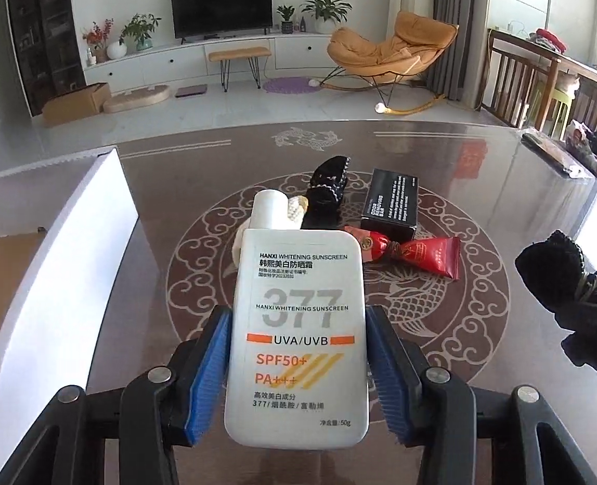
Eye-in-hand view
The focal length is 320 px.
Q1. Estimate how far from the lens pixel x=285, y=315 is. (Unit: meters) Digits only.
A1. 0.109

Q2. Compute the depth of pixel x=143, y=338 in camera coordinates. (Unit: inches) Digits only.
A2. 9.9

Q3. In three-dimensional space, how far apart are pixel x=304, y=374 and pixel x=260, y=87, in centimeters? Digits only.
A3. 259.6

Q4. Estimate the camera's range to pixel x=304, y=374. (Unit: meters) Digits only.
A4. 0.099

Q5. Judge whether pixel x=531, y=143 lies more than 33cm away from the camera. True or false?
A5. True

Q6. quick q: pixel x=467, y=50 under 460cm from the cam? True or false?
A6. True

